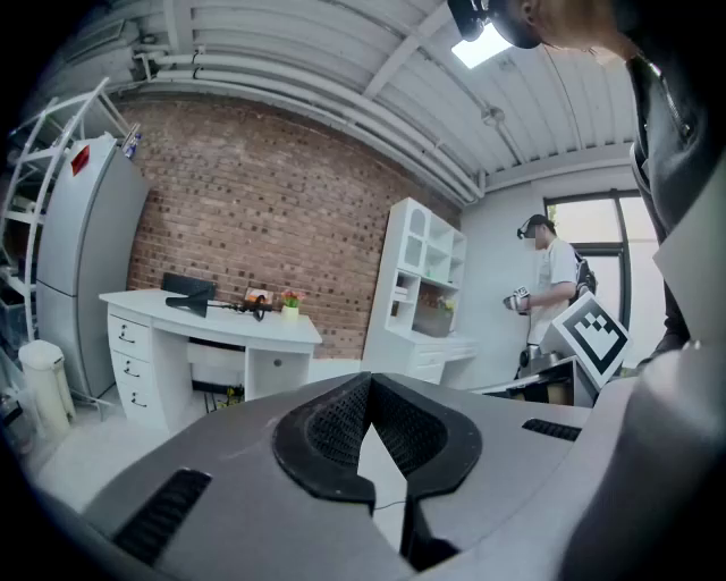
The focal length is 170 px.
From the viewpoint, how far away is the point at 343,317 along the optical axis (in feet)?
4.882

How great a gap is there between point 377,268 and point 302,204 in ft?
2.821

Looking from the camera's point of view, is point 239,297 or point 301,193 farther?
point 301,193

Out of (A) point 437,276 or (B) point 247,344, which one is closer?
(B) point 247,344

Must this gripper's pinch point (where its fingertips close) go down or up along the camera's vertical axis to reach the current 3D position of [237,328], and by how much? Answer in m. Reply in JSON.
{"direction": "down", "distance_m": 0.117}

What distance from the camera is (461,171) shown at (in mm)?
1493

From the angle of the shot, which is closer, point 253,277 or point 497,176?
point 253,277

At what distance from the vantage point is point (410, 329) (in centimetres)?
144.5

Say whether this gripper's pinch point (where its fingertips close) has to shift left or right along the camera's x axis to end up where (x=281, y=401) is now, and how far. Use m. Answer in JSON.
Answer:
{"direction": "left", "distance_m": 0.047}

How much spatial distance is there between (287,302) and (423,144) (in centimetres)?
179.8

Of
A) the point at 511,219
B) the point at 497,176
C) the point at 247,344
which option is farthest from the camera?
the point at 497,176

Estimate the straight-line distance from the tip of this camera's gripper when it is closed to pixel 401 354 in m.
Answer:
1.111

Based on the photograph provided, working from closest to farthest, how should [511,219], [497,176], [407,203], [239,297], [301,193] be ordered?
[239,297], [301,193], [407,203], [511,219], [497,176]

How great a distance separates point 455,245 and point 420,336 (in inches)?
47.87

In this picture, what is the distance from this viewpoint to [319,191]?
1291 mm

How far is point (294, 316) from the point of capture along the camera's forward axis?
1062 millimetres

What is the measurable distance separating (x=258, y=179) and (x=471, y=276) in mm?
2285

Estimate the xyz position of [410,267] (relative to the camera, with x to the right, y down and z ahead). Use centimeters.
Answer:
(36.0, -18.9, 140.1)

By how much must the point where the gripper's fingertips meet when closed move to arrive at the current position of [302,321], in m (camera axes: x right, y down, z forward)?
(-0.425, 0.152, 0.952)

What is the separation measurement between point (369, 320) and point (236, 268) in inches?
47.07

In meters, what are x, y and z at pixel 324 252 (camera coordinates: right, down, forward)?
(-0.343, -0.307, 1.368)

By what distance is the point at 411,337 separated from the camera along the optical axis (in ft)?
3.847

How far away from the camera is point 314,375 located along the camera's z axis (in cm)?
138.1

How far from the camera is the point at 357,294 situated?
5.048 ft

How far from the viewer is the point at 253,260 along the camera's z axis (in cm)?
111.1

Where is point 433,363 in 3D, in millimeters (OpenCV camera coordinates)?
(483, 533, 1139)

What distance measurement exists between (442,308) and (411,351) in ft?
3.146
